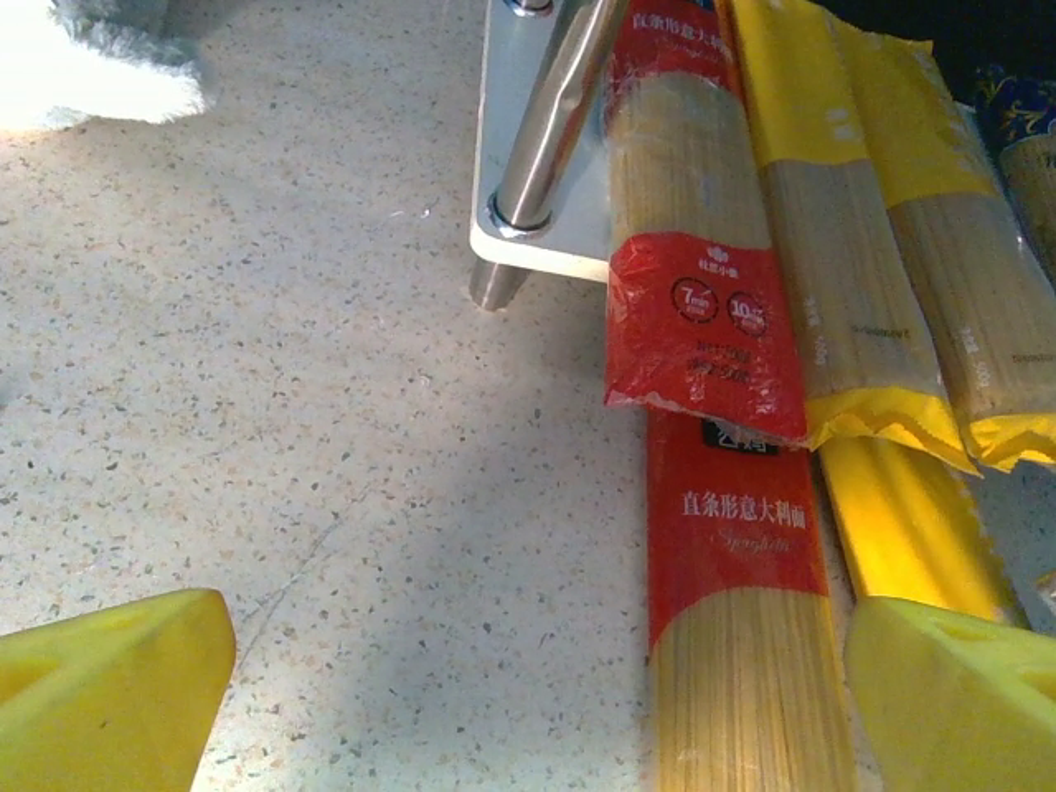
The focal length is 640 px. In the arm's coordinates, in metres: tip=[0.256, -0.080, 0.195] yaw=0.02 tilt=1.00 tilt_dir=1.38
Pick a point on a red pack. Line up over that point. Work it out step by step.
Red pack: at (731, 504)
Where the gripper would land: (394, 697)
Gap right in the picture ≈ 0.143 m
Gap up in the picture ≈ 0.084 m
Picture right, in the arm's axes = (cos(yaw), sin(yaw)) = (cos(0.02), sin(0.02)) = (1.000, 0.020)
Picture up, in the arm's axes = (-sin(yaw), cos(yaw)) = (-0.020, 1.000)
Move = gap right × picture right + gap up × picture up = 0.143 × (1.000, 0.020) + 0.084 × (-0.020, 1.000) = (0.141, 0.087) m
Goal = tip + move = (0.256, -0.080) + (0.141, 0.087) = (0.397, 0.007) m
Length of the move = √(0.141² + 0.087²) = 0.166 m
Lined up before the move (within 0.02 m)? 0.166 ≥ 0.02, so no
